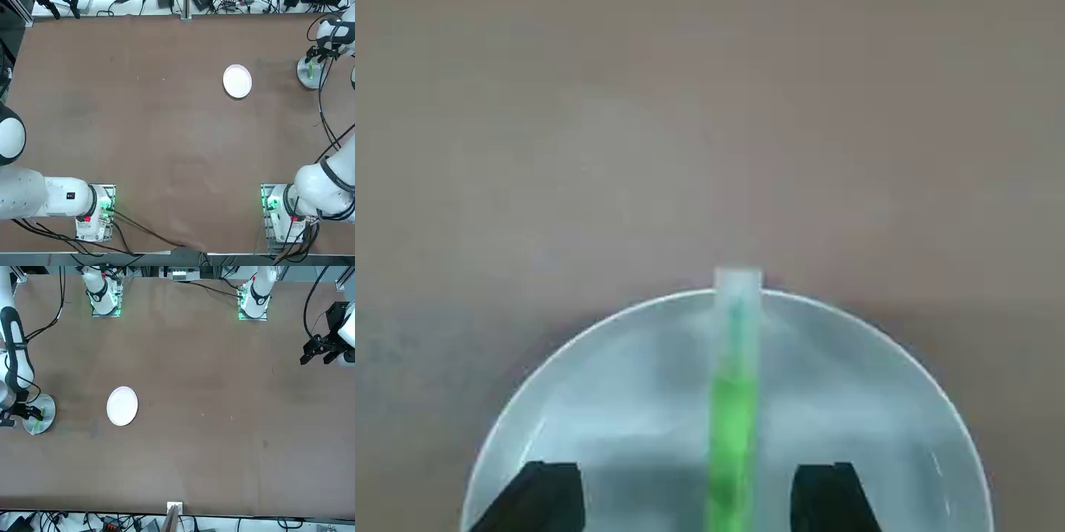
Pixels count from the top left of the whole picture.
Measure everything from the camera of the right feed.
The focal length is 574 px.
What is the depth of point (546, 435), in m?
0.204
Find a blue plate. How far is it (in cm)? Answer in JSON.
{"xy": [590, 400], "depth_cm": 20.6}
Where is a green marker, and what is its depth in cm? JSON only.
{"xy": [727, 488], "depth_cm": 20.0}
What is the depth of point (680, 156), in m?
0.211
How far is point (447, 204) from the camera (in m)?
0.207
